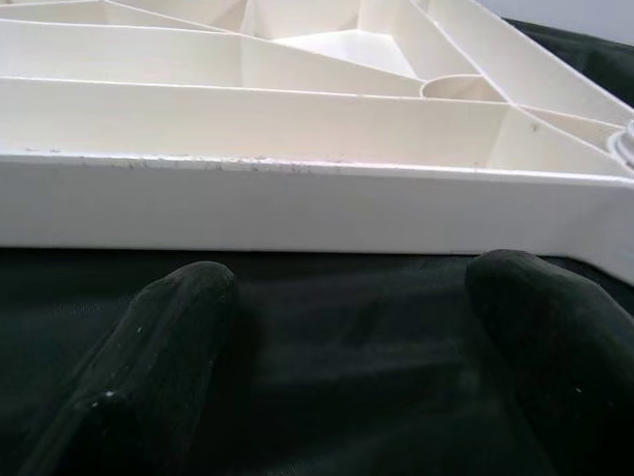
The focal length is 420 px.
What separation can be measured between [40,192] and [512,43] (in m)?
0.194

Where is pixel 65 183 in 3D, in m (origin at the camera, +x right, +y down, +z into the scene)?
(-0.057, -0.013, 0.095)

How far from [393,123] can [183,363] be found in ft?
0.326

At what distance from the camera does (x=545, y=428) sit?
7.3 cm

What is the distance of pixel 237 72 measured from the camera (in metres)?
0.160

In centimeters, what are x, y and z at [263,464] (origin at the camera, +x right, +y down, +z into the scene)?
(-1.0, 4.4, 8.2)

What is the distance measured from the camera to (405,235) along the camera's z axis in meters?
0.115

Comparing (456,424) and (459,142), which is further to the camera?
(459,142)

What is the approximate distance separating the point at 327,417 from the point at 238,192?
0.054 metres

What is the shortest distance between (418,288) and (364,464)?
4.9 centimetres

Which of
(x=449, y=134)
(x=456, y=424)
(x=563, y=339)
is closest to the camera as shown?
(x=563, y=339)

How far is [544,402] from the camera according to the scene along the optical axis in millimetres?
73

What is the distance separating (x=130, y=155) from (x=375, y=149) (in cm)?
7.9

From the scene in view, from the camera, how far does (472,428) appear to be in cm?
9.3

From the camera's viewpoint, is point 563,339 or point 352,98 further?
point 352,98

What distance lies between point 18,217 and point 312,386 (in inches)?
3.29

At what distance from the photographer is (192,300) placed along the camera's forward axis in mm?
76

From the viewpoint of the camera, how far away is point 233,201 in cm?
10.2

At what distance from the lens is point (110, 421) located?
5.5cm

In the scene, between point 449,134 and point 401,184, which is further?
point 449,134

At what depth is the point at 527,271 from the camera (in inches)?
3.17

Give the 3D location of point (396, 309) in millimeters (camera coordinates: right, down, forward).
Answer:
(21, 19, 112)

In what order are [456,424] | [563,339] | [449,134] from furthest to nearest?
[449,134], [456,424], [563,339]
